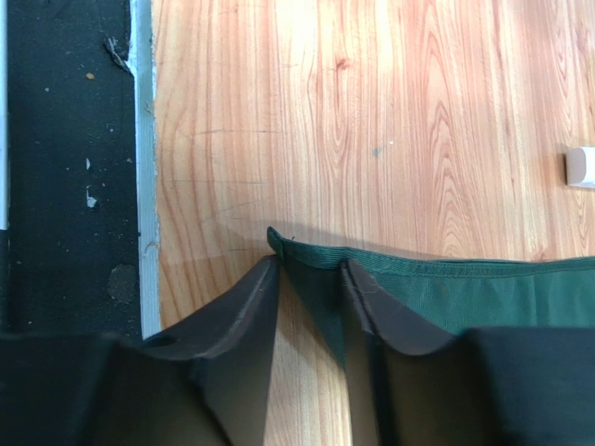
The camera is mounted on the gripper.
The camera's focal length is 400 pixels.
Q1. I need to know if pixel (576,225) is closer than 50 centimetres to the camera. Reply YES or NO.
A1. YES

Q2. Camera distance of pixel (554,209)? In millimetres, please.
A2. about 320 millimetres

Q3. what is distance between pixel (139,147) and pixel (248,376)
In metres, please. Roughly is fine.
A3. about 0.09 metres

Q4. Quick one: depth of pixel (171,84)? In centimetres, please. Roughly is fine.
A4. about 14 centimetres

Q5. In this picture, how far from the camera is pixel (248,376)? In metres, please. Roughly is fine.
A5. about 0.08 metres

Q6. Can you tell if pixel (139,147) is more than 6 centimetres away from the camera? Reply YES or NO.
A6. YES

